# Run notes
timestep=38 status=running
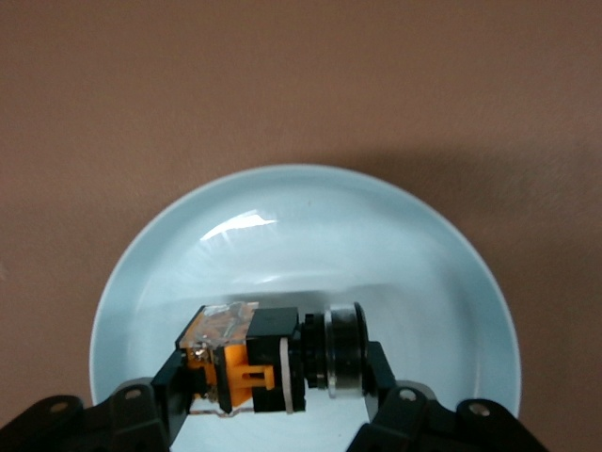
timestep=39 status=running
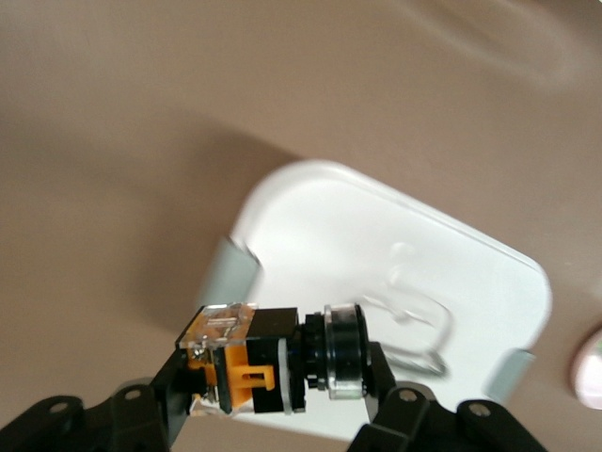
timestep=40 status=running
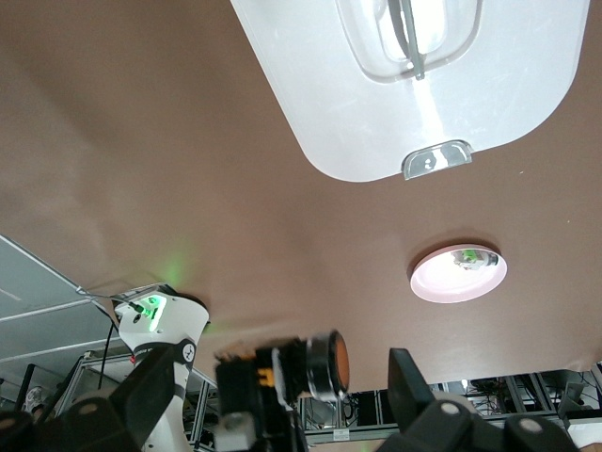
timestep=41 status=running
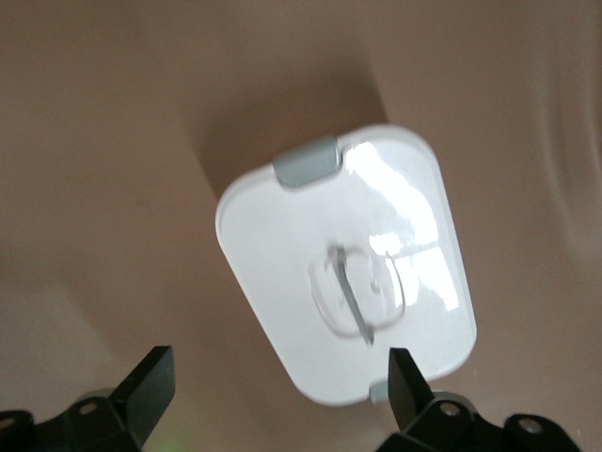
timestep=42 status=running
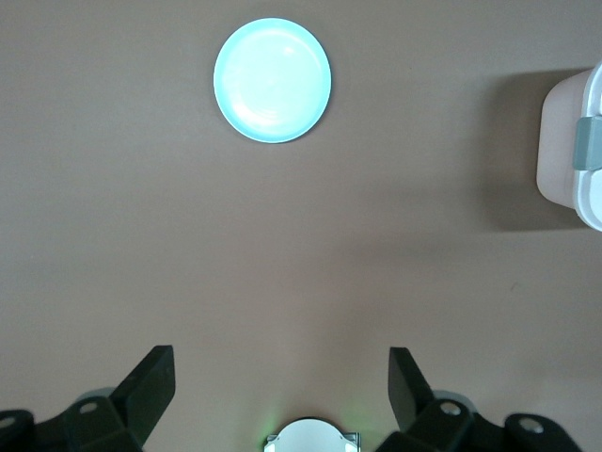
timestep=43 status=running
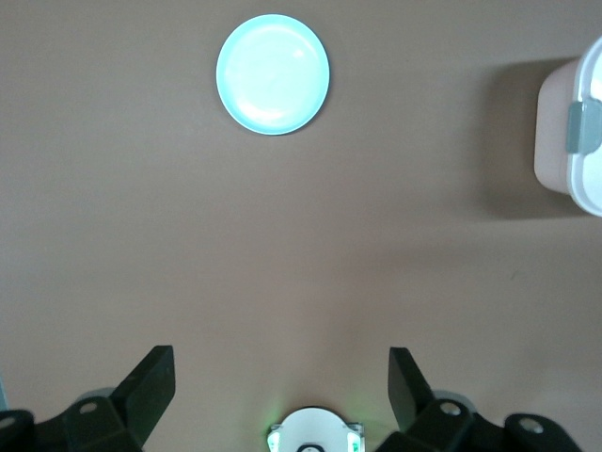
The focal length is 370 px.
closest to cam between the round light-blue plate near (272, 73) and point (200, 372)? The round light-blue plate near (272, 73)
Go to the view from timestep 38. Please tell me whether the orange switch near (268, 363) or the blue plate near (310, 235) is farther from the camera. The blue plate
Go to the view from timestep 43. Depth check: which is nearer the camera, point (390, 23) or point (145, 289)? Point (390, 23)
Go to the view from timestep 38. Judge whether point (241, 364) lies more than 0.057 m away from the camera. Yes
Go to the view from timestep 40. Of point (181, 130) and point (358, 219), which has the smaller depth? Point (181, 130)
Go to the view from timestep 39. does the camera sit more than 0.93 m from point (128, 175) No
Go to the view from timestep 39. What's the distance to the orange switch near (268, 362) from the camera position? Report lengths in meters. 0.122 m
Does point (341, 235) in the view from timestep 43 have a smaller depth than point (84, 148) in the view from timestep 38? No
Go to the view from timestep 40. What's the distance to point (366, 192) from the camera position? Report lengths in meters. 0.585 m
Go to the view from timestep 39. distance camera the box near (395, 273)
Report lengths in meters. 0.312 m
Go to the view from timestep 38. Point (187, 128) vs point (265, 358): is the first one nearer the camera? No
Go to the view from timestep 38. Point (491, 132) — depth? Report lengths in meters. 0.160 m
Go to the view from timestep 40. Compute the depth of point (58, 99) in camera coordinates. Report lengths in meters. 0.476 m
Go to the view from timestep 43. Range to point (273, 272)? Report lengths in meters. 0.680 m
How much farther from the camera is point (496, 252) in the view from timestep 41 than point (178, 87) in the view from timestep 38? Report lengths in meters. 0.397 m
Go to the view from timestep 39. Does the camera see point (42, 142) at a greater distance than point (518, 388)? No
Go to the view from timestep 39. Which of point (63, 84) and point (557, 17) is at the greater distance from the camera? Point (557, 17)
